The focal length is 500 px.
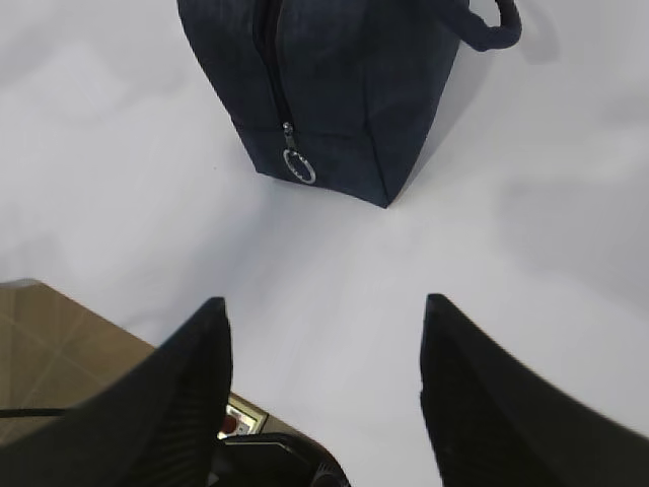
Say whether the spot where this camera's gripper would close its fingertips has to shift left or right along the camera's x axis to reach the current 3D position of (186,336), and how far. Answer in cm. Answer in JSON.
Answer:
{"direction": "left", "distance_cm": 2.6}

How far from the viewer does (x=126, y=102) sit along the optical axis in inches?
20.99

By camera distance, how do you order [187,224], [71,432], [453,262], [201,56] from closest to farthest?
[71,432]
[201,56]
[453,262]
[187,224]

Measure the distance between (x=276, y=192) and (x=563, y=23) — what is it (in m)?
0.278

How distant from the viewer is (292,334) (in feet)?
1.208

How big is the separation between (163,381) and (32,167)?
0.542 meters

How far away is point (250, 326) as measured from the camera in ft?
1.248

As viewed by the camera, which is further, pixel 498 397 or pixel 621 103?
pixel 621 103

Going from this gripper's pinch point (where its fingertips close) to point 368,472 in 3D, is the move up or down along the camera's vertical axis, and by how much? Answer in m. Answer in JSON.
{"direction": "down", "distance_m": 0.130}

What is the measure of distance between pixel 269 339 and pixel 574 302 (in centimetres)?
21.1

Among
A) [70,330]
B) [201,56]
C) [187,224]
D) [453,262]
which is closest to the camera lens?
[201,56]

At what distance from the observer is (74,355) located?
52.67 inches

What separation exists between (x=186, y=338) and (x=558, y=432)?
0.211ft

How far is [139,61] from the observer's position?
557mm

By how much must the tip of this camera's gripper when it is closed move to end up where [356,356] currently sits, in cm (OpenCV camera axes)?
(2.2, 6.7, 22.7)

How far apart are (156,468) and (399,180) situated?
31.0 cm

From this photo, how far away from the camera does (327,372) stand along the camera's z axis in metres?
0.349

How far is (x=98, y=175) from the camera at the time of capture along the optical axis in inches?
19.63

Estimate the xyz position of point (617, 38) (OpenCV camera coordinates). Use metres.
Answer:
(0.230, -0.148, 0.397)

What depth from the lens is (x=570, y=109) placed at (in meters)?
0.382

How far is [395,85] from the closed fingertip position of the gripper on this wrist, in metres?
0.207

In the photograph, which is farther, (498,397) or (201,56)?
(201,56)

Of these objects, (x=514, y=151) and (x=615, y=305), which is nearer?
(x=615, y=305)

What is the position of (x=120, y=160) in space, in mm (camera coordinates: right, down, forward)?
(-206, -64, 498)

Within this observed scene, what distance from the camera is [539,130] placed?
38.1 centimetres

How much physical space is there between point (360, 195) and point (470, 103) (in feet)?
0.403

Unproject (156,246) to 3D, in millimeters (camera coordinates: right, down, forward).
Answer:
(-150, 19, 440)
